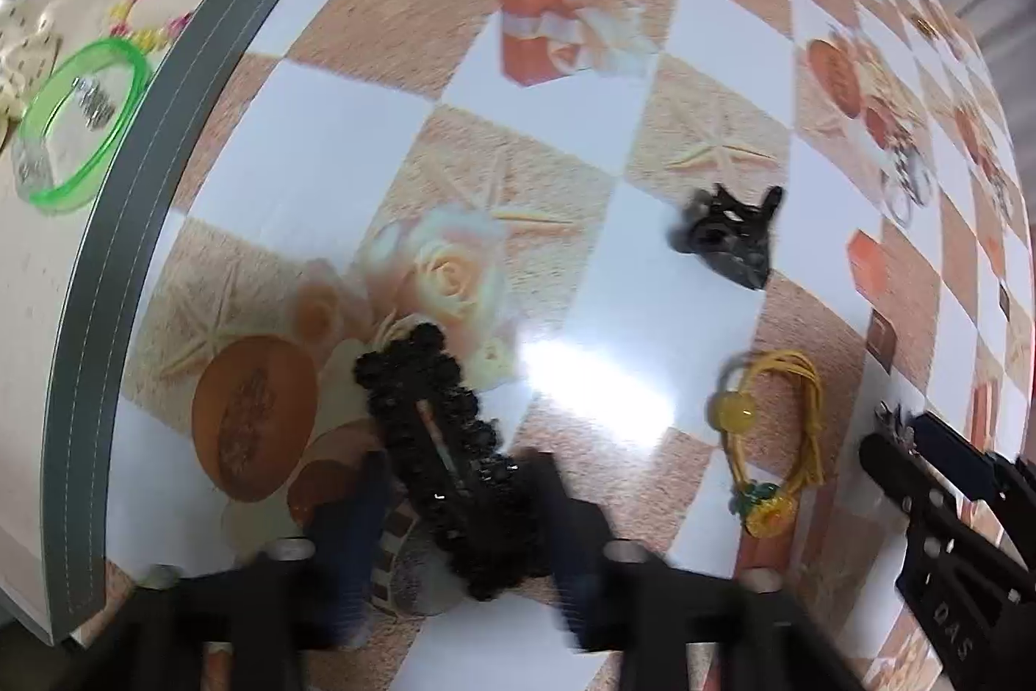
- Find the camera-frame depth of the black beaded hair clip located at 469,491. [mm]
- It's roughly 118 mm from the lens.
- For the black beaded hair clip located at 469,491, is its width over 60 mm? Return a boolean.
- false
